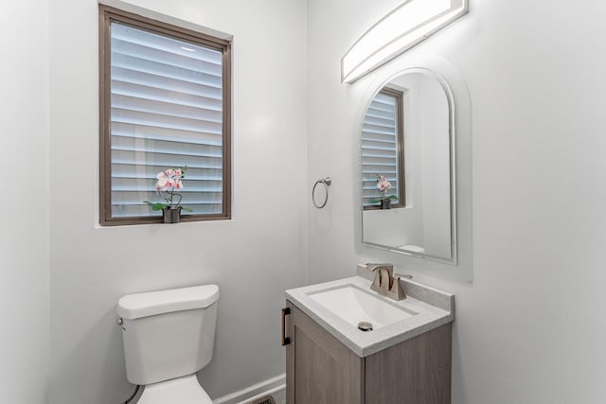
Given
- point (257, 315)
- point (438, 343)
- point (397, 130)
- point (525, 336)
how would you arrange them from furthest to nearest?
point (257, 315) → point (397, 130) → point (438, 343) → point (525, 336)

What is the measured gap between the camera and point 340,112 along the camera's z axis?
4.87 ft

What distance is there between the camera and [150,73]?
4.65ft

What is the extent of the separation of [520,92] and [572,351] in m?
0.72

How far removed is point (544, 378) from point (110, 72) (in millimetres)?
2100

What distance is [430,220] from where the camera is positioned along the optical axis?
104 centimetres

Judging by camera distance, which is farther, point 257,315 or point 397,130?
point 257,315

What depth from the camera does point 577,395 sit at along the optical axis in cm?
68

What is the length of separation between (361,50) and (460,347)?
129cm

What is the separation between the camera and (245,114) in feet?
5.20

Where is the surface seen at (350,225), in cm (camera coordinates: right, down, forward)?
(26, 13, 144)

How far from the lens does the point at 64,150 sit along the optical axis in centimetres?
117

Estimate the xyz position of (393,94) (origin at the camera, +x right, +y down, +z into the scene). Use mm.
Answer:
(408, -487, 1173)

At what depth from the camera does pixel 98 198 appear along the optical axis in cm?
126

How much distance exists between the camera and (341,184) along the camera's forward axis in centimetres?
150

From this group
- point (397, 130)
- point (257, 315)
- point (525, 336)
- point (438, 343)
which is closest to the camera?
point (525, 336)

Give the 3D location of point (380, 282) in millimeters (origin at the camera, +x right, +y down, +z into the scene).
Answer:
(338, 352, 1138)

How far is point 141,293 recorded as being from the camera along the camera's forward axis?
4.26 feet

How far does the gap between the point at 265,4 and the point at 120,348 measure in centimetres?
211

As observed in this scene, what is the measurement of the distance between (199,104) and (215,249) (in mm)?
857

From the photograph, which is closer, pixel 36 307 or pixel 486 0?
pixel 486 0

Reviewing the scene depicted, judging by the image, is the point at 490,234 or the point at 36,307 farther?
the point at 36,307

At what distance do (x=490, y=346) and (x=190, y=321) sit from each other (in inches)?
48.4
